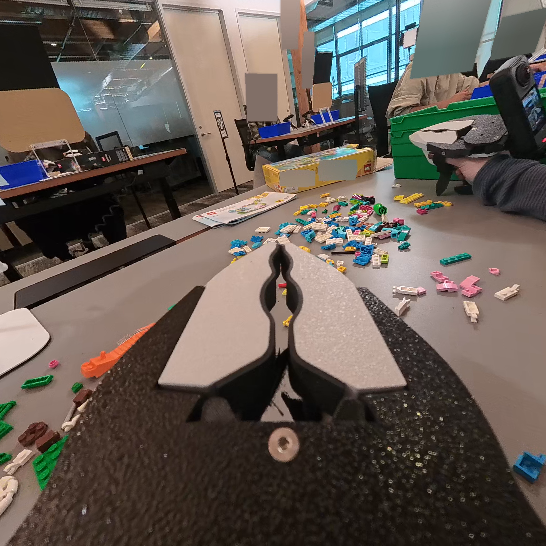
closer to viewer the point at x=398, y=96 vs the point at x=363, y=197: the point at x=363, y=197
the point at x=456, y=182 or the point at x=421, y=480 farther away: the point at x=456, y=182
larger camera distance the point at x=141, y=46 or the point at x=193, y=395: the point at x=141, y=46
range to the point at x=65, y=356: 28.0 centimeters
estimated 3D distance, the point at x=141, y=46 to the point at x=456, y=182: 430.9 centimeters
